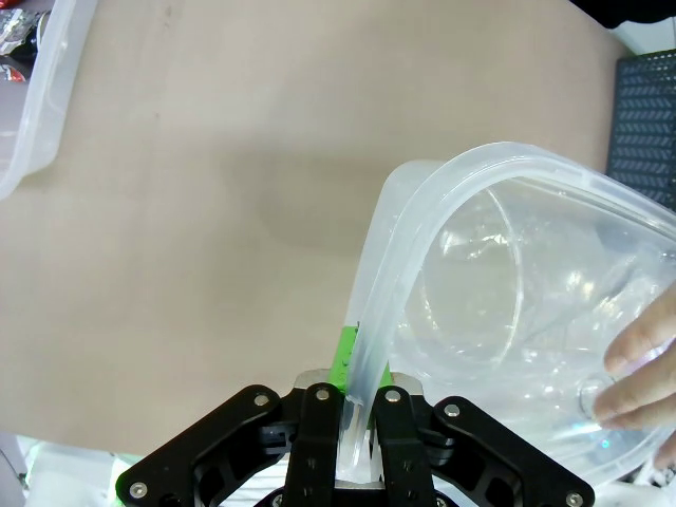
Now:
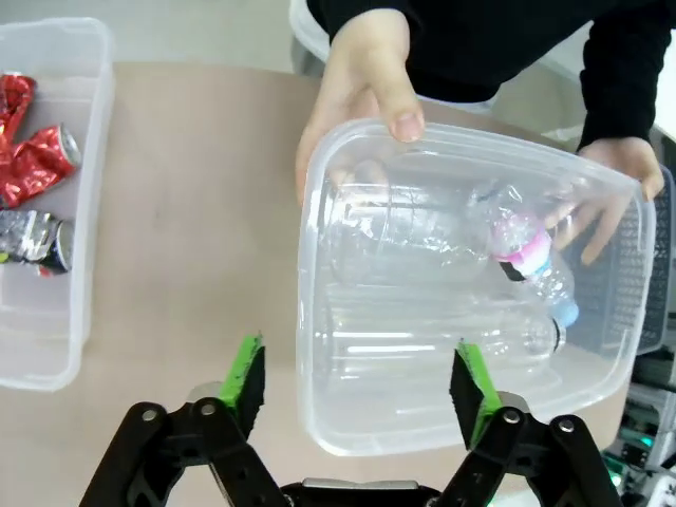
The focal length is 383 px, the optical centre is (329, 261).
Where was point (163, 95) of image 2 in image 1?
out of view
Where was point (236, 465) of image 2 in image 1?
on the gripper
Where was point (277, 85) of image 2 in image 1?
out of view
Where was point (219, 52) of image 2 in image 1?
out of view
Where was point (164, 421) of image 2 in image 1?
on the gripper
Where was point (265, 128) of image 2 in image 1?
out of view
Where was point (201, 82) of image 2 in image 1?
out of view
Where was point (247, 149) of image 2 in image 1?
out of view
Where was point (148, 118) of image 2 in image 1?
out of view
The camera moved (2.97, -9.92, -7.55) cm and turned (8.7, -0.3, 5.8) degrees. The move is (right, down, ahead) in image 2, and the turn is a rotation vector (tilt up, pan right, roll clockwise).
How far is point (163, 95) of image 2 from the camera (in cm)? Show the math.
Match in image 1: out of view, so can't triangulate
Depth by eye ≈ 34.6 cm
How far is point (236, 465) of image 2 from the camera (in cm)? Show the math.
Match in image 1: it moves with the camera, so can't triangulate
Depth by eye ≈ 7.9 cm
